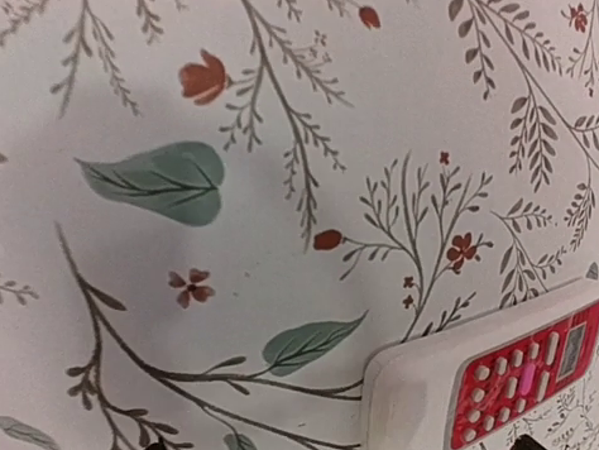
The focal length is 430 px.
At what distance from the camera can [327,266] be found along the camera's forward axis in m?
0.117

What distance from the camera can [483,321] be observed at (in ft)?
0.473

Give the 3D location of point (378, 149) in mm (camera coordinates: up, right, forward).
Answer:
(21, 21, 115)

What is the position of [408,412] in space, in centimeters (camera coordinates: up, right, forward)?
(-6.0, 3.5, 12.6)

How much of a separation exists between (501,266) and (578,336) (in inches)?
2.37

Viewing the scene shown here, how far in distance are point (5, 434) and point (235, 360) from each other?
0.070 metres

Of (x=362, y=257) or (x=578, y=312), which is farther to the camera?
(x=578, y=312)

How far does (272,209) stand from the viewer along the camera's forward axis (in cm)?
10.7

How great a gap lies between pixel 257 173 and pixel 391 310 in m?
0.061

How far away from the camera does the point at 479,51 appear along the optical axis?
0.399 feet

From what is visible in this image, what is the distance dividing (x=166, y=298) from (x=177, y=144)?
0.121 ft

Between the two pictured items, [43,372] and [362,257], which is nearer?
[43,372]

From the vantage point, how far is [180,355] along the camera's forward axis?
106 mm

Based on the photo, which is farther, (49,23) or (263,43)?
(263,43)

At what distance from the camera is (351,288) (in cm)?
12.2

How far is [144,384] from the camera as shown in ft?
0.338

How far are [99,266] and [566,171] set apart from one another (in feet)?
0.558

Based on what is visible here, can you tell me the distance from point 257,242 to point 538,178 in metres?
0.110

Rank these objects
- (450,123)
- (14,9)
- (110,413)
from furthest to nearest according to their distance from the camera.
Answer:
(450,123)
(110,413)
(14,9)

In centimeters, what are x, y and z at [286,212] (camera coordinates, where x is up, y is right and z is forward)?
(0.3, -0.3, 10.9)

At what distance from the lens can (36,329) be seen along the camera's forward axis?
0.089 m

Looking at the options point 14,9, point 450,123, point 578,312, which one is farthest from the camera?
point 578,312

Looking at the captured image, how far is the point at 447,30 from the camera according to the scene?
0.115 m
